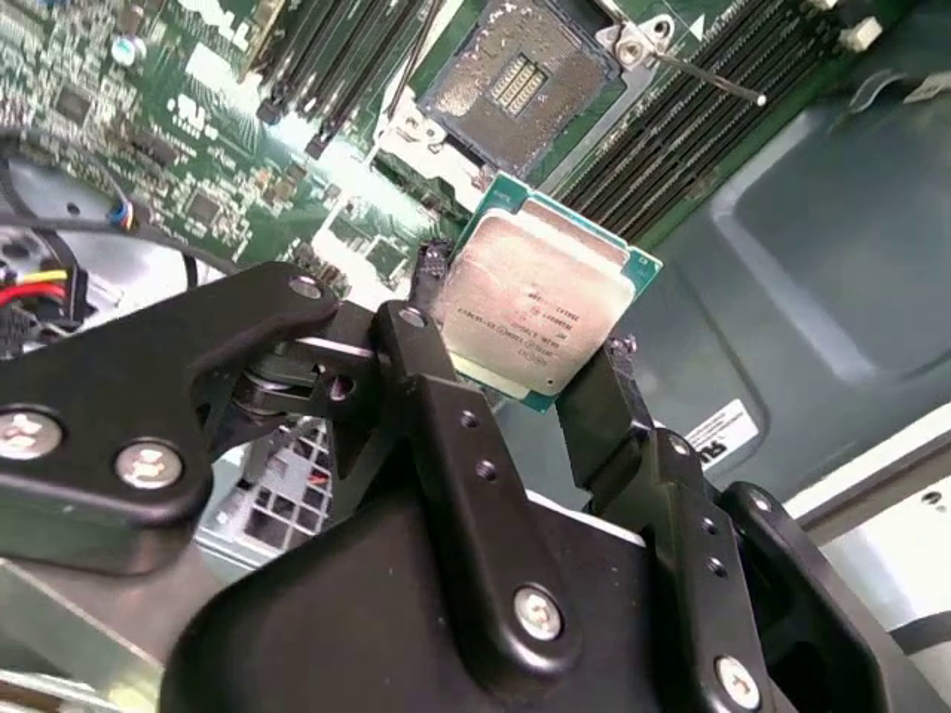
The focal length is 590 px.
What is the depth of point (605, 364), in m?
0.146
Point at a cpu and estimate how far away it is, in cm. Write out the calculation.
Location: (543, 305)
Edge pixels: (453, 256), (603, 340)
Size in the image = √((603 - 453)² + (340 - 256)²) = 172 px
Real size ≈ 4.4 cm
Depth = focal length × real size / size in the image = 590 × 4.4 / 172 = 15.1 cm
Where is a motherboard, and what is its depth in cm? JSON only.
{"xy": [177, 88], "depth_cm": 22.2}
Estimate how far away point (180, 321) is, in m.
0.084
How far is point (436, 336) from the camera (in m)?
0.114
